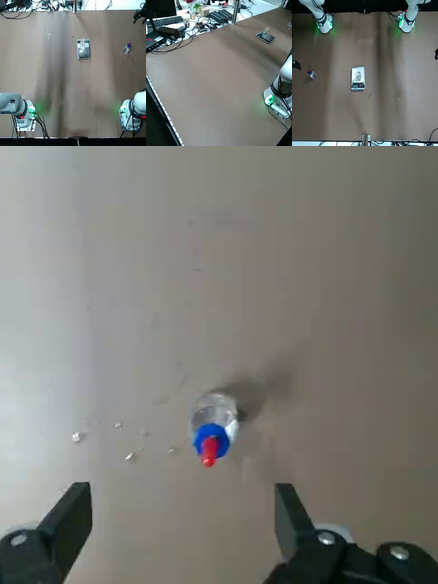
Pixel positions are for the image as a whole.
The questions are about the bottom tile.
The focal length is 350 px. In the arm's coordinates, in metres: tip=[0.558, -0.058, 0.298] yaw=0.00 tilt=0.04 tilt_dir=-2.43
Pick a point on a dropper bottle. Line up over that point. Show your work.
Dropper bottle: pixel (214, 419)
Going straight down, the gripper lands at: (206, 376)
Offset right in the image ≈ 0.012 m
Offset up in the image ≈ -0.030 m
Image right, in the arm's axes = (cos(yaw), sin(yaw)) = (cos(0.00), sin(0.00)) = (1.000, 0.000)
Image up, in the arm's axes = (-sin(yaw), cos(yaw)) = (0.000, 1.000)
Move = offset right × image right + offset up × image up = 0.012 × (1.000, 0.000) + (-0.030) × (0.000, 1.000) = (0.012, -0.030) m
Goal = tip + move = (0.558, -0.058) + (0.012, -0.030) = (0.570, -0.088) m
Length of the move = √(0.012² + (-0.030)²) = 0.032 m
Lined up before the move (within 0.02 m)? 0.032 ≥ 0.02, so no
